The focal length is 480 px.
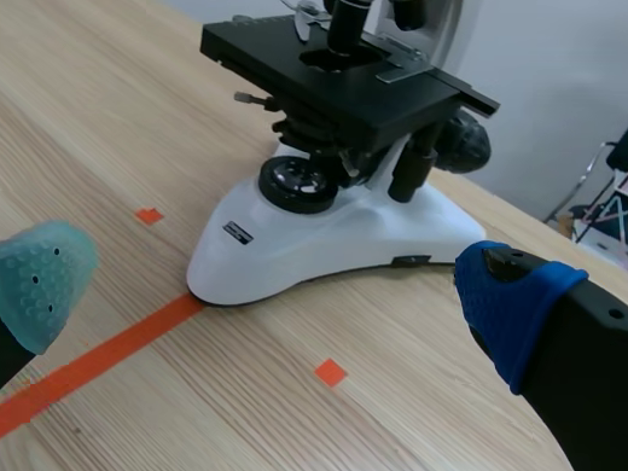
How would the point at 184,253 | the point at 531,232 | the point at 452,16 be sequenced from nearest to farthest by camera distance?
the point at 452,16 → the point at 184,253 → the point at 531,232

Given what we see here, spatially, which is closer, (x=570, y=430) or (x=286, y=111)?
(x=570, y=430)

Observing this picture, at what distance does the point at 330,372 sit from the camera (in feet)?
1.174

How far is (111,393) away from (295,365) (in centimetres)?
12.9

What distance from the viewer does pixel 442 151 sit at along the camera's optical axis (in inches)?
15.44

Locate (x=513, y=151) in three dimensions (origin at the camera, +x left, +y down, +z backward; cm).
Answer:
(-62.9, -26.4, -149.5)

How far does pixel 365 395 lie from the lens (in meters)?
0.351

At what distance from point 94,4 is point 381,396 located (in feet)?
2.499

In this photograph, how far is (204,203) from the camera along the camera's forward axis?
46.7cm

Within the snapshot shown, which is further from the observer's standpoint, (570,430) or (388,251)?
(388,251)

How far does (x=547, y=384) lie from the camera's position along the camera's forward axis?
0.291 feet

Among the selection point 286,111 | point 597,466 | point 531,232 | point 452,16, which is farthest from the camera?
point 531,232

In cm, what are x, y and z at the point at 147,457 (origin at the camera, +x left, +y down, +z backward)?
(10.0, 13.3, -27.7)

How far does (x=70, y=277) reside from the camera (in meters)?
0.103

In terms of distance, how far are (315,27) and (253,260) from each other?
18.1 centimetres

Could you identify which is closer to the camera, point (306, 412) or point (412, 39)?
point (306, 412)

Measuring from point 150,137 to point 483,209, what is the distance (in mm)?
416

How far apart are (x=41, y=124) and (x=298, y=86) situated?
35.5 centimetres

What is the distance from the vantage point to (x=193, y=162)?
1.677 ft

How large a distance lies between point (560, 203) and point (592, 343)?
1632mm

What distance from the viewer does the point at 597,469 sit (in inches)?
3.00

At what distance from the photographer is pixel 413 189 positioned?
0.387m

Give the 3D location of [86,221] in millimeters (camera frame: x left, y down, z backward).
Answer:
(198, -12, -406)
